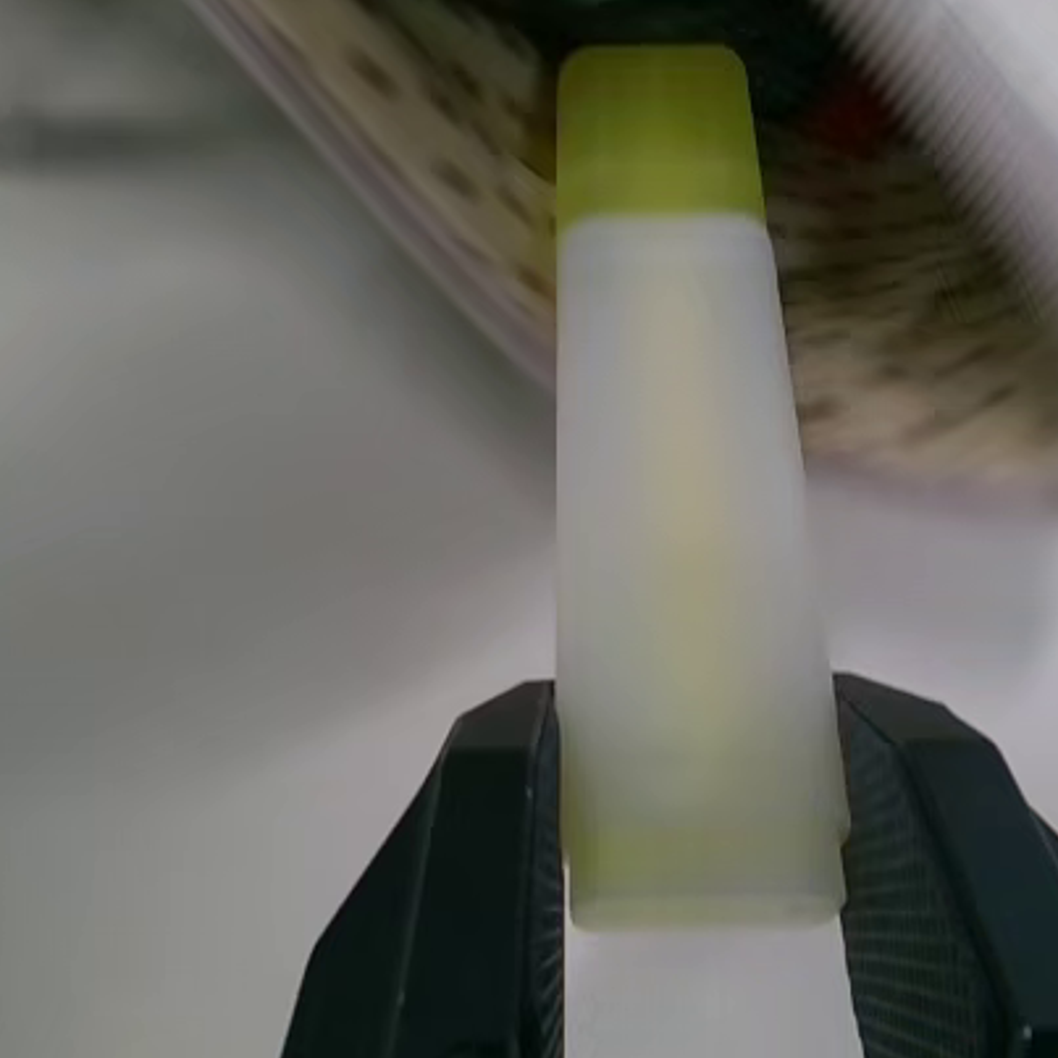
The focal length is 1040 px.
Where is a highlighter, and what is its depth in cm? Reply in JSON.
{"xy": [681, 513], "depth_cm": 9.4}
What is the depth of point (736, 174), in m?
0.11
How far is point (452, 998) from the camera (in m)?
0.06
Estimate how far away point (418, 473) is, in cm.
16.3
